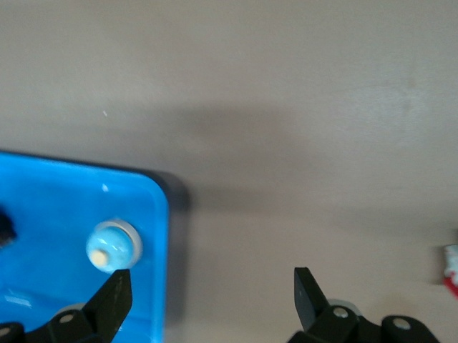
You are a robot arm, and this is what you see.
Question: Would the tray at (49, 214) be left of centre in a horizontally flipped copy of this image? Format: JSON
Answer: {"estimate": "no"}

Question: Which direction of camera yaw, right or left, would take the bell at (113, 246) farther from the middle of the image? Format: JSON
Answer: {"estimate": "right"}

